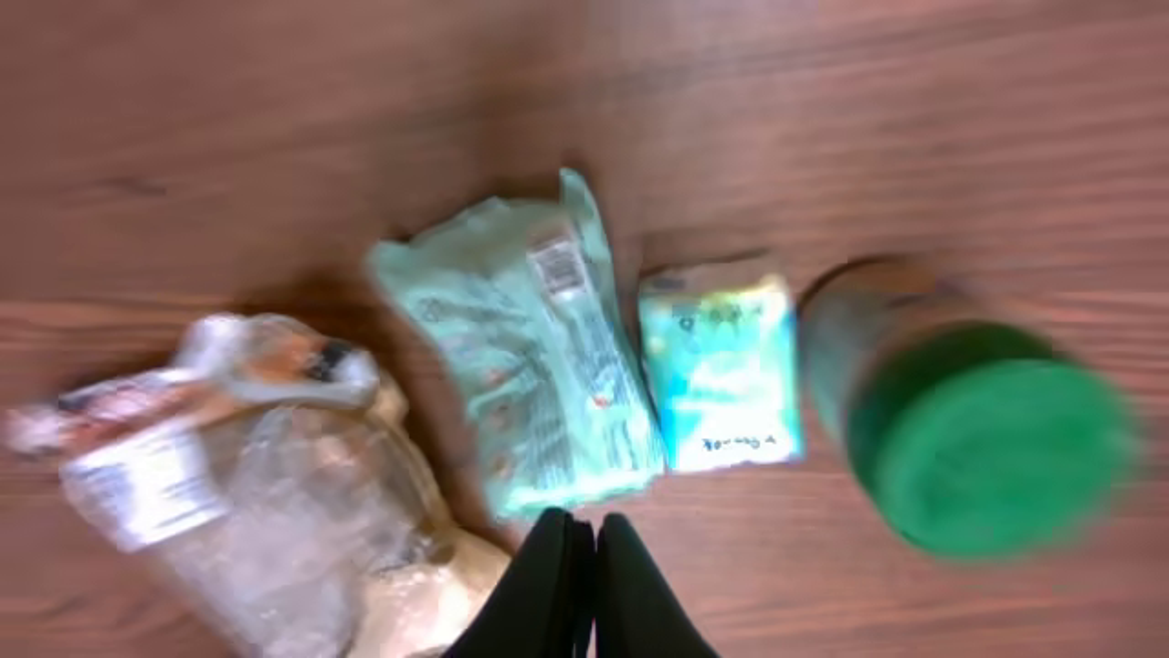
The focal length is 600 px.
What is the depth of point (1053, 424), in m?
0.154
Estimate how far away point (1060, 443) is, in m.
0.156
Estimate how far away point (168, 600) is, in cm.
30.2
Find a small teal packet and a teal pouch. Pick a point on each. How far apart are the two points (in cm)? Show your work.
Small teal packet: at (716, 368), depth ≈ 20.9 cm
Teal pouch: at (539, 357), depth ≈ 21.3 cm
Difference across the image ≈ 6.3 cm
Depth difference = 21.3 − 20.9 = 0.4 cm
Total distance = √(difference across the image² + depth difference²) = √(6.3² + 0.4²) = 6.3 cm
